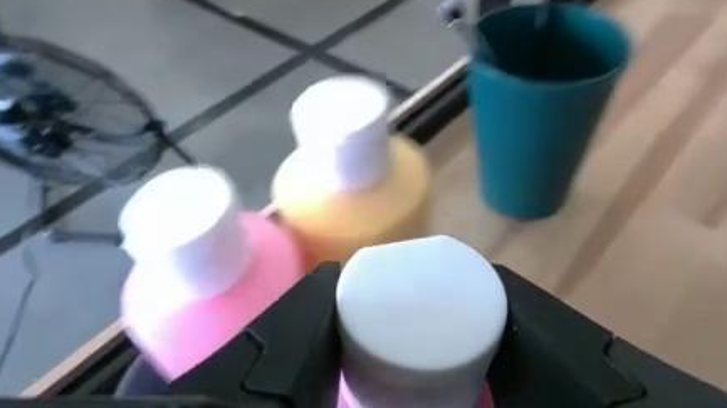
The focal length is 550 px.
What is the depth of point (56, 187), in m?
1.711
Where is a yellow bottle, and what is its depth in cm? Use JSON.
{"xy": [353, 175], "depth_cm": 14.9}
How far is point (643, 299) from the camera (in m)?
0.285
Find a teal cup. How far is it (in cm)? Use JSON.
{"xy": [551, 59], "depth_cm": 30.8}
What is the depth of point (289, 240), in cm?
16.0
